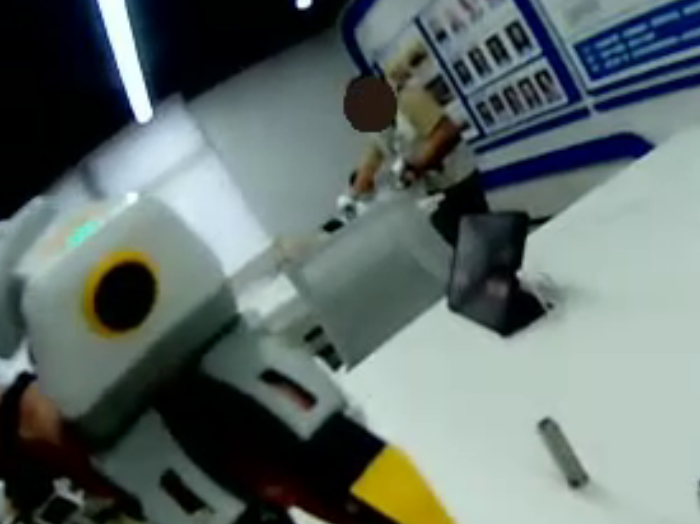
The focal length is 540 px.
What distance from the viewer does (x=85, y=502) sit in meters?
3.396

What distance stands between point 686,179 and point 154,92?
463.4cm

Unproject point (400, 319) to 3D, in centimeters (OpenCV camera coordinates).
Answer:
(14.5, 16.4, 151.9)

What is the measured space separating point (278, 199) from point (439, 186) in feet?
7.848

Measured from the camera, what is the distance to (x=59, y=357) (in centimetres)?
14.8

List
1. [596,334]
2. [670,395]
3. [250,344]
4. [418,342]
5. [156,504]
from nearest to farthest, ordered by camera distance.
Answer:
[156,504] → [250,344] → [670,395] → [596,334] → [418,342]

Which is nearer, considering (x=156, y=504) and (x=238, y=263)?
(x=156, y=504)

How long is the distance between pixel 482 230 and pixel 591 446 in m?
0.395

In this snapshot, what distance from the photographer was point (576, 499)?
11.96 inches

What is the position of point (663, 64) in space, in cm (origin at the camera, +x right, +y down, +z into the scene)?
(139.8, -103.2, 214.1)

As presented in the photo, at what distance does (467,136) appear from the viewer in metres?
3.986

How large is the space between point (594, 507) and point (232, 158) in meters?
4.616

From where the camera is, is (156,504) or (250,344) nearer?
(156,504)

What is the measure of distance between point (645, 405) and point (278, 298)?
2.071 m

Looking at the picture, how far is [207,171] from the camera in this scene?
14.947 feet

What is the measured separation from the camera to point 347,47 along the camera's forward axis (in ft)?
15.798

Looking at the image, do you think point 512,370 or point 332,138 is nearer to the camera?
point 512,370

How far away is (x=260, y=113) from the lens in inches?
184.76

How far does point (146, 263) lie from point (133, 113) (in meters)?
4.890

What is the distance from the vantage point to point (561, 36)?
262.2 cm

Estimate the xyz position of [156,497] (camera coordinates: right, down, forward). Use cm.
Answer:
(-6.6, 7.0, 15.3)

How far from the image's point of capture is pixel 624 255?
2.019 ft

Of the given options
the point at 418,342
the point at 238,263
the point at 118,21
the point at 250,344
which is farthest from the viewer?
the point at 238,263
